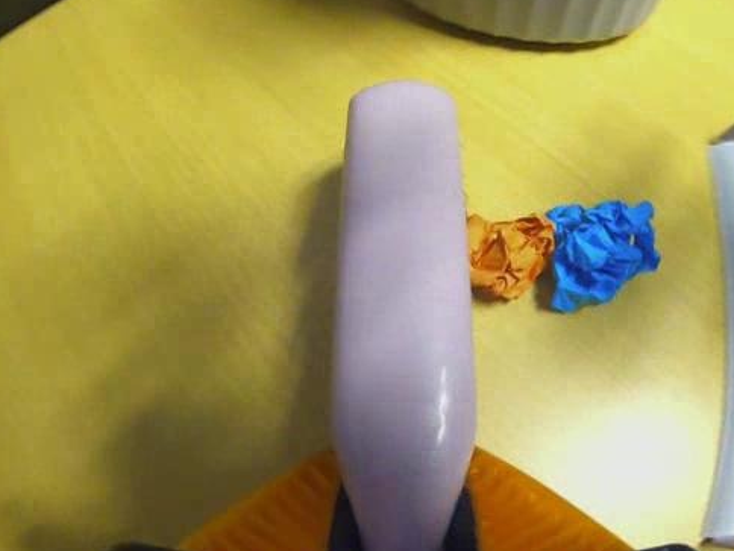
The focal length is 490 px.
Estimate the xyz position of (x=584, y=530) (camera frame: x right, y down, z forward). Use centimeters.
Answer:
(4.6, 6.6, 8.6)

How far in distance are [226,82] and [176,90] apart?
0.03 metres

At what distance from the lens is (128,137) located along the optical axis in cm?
22.0

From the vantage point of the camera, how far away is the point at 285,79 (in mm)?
226

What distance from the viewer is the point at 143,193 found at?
20.6cm

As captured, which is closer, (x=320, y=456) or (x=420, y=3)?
(x=320, y=456)

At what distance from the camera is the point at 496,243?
0.16m

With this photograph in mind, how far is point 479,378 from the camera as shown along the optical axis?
0.16m

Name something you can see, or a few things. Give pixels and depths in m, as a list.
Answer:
- orange paper wad (507,255): 0.160 m
- blue paper wad (602,249): 0.161 m
- broom (404,281): 0.113 m

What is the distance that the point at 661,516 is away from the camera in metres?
0.14

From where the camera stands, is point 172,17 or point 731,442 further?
point 172,17

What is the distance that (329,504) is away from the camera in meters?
0.11

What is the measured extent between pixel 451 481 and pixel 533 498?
24 mm

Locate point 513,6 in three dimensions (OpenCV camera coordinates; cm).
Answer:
(7.1, -14.9, 19.6)

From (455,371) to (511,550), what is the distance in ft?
0.16

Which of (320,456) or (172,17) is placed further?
(172,17)

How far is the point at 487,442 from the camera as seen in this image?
0.15 meters

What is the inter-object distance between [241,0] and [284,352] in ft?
0.82
